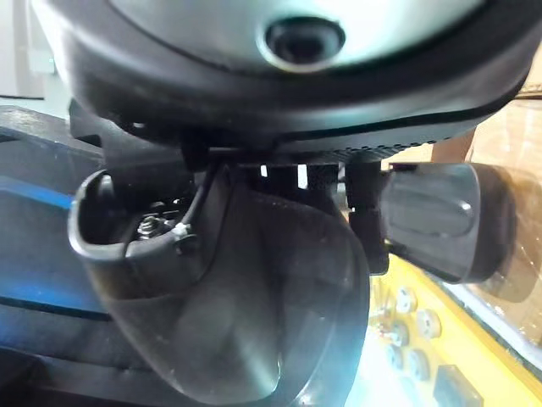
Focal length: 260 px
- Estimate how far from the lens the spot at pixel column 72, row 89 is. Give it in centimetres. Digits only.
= 5.5
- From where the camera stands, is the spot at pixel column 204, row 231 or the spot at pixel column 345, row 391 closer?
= spot at pixel column 204, row 231
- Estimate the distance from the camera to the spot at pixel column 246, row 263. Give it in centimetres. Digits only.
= 7.5
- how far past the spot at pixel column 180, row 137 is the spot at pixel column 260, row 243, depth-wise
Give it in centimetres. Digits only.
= 2.4
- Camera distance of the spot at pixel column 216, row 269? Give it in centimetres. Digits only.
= 6.5
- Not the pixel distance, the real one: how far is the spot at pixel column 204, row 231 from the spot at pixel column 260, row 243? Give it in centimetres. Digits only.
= 2.8
